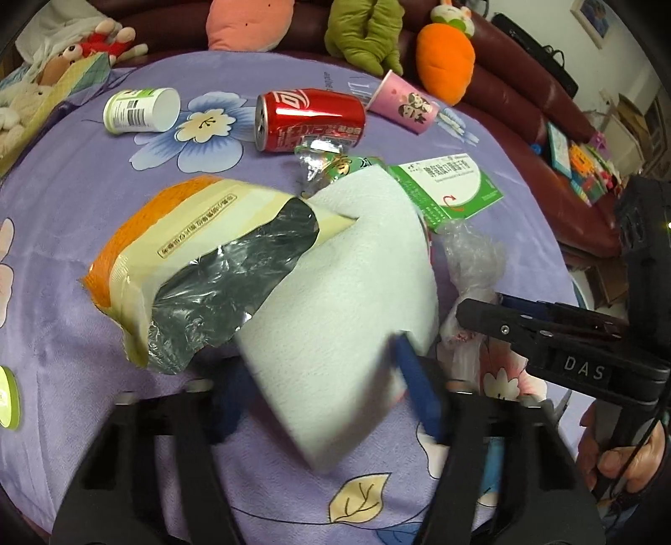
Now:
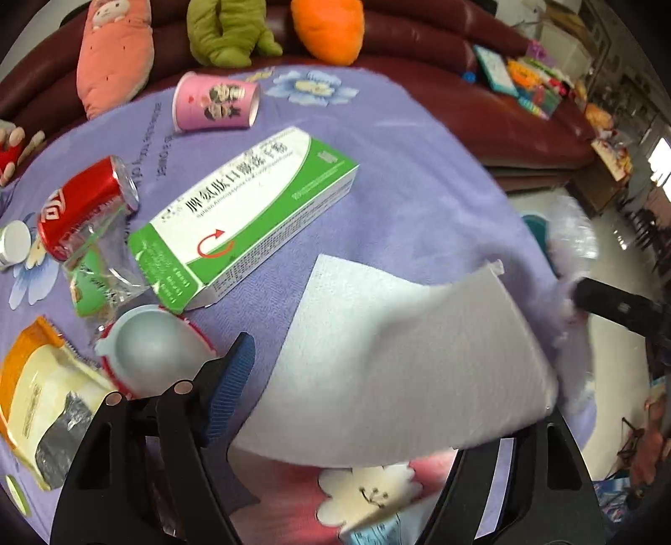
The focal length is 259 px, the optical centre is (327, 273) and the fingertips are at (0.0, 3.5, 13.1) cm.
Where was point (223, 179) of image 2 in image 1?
[442, 167]
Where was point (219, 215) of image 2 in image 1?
[448, 187]
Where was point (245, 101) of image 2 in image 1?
[430, 116]
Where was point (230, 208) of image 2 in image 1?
[453, 186]
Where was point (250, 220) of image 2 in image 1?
[467, 200]
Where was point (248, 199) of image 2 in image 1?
[461, 187]
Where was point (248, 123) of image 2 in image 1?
[422, 131]
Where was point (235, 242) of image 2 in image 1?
[463, 208]
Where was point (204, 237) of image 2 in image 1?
[445, 195]
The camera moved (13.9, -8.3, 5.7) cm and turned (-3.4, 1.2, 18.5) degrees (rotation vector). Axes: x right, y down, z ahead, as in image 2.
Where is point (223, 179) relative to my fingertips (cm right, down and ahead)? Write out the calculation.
In image 1: (442, 167)
Lens distortion: too large to triangulate
Estimated depth ≈ 15.9 cm
Right of the camera ≈ -7.1 cm
Down from the camera ≈ -6.4 cm
From the fingertips = (right, down, depth) − fingertips = (-7.1, -6.4, 15.9) − (0.0, 3.5, 13.1) = (-7.1, -9.9, 2.8) cm
Would closing now pinch that exact spot? no
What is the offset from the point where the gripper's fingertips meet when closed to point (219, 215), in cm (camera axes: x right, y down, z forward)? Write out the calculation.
In image 1: (448, 187)
Lens distortion: too large to triangulate
Estimated depth ≈ 14.4 cm
Right of the camera ≈ -6.6 cm
Down from the camera ≈ -3.5 cm
From the fingertips = (right, down, depth) − fingertips = (-6.6, -3.5, 14.4) − (0.0, 3.5, 13.1) = (-6.6, -7.0, 1.3) cm
Would closing now pinch that exact spot? no
